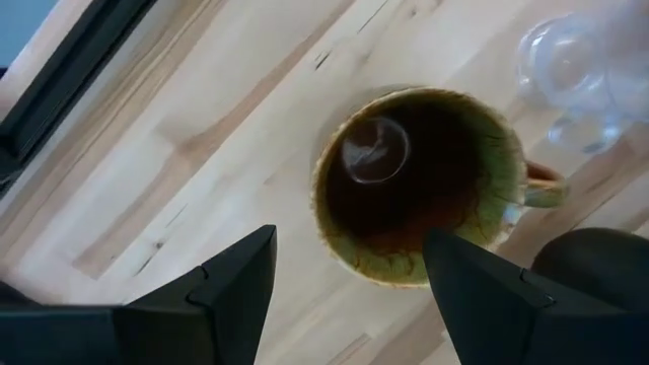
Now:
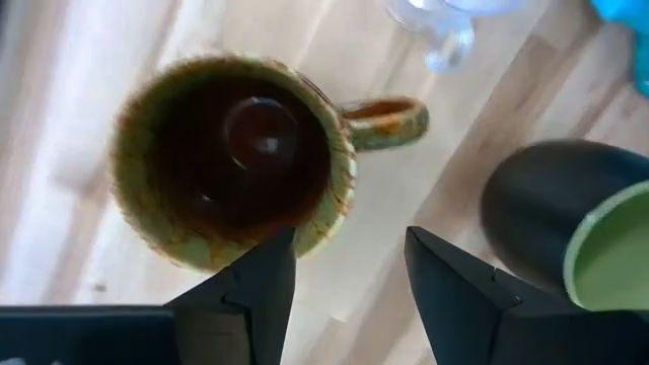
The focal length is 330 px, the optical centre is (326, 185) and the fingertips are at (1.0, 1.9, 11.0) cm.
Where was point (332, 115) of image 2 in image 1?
[521, 169]
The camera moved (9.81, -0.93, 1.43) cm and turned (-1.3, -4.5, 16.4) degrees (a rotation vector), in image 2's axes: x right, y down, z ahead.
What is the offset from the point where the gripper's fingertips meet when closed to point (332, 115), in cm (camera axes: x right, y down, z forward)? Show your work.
Match in image 1: (521, 169)
Lens distortion: small
Corrected for the turn = (521, 169) rotated by (1.3, 4.5, -16.4) degrees = (544, 99)
Parallax in x = 544 − 332 = 212 px
Pixels from centre = 544 − 326 = 218 px
Depth = (focal length × move right − pixels from centre × move ahead) ÷ parallax = (330 × 9.81 − 218 × 1.43) ÷ 212 = (3237.3 − 311.74) ÷ 212 = 2925.56 ÷ 212 = 13.8 cm
Right of the camera = (x − centre x) × depth ÷ focal length = (332 − 326) × 13.8 ÷ 330 = 0.3 cm
Down from the camera = (y − centre y) × depth ÷ focal length = (115 − 185) × 13.8 ÷ 330 = -2.9 cm
Offset = (right, down, depth) − fingertips = (0.3, -2.9, 13.8) − (1.0, 1.9, 11.0) = (-0.7, -4.8, 2.8) cm
Would the fingertips close on that exact spot? no
